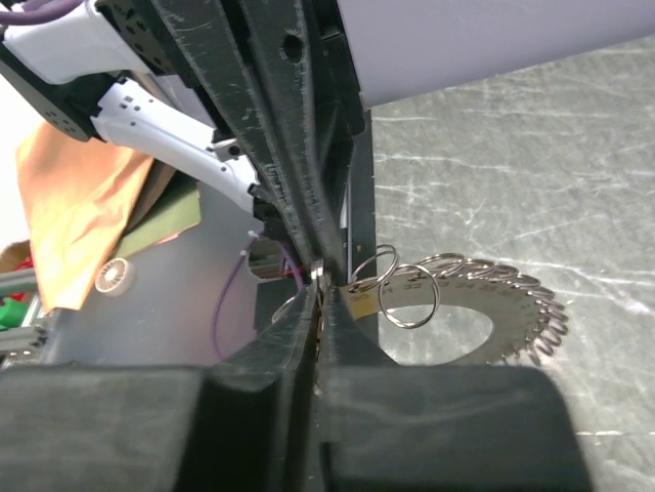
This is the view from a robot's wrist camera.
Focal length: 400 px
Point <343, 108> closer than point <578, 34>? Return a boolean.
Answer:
true
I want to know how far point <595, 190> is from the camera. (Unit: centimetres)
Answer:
47.0
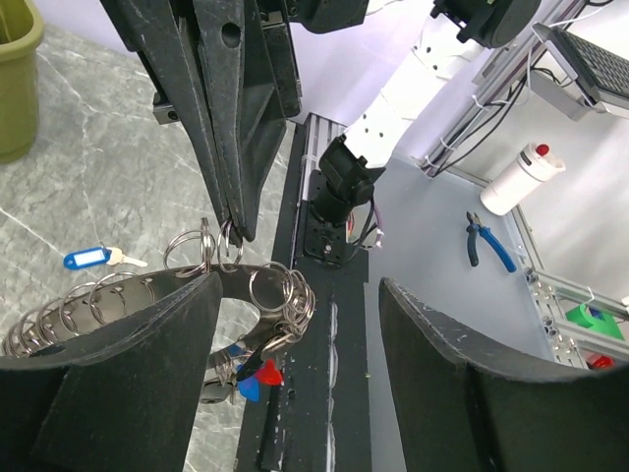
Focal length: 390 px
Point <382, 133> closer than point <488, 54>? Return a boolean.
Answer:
true
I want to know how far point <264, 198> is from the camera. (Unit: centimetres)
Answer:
63.1
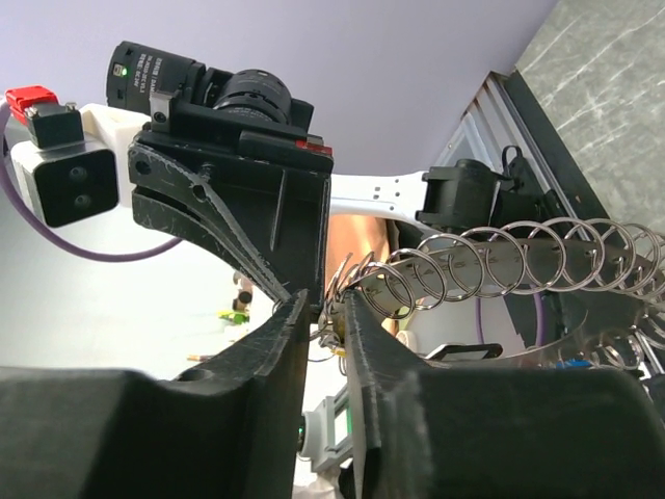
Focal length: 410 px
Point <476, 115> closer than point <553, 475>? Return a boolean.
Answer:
false
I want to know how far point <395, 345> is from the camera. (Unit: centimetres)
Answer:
9.2
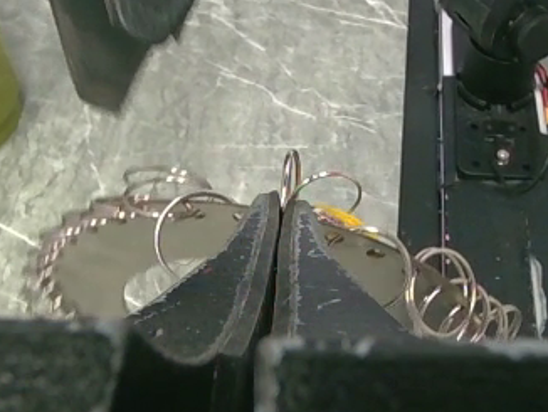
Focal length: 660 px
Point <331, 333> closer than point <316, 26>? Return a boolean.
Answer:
true
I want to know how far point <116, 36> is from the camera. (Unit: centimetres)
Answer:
19.7
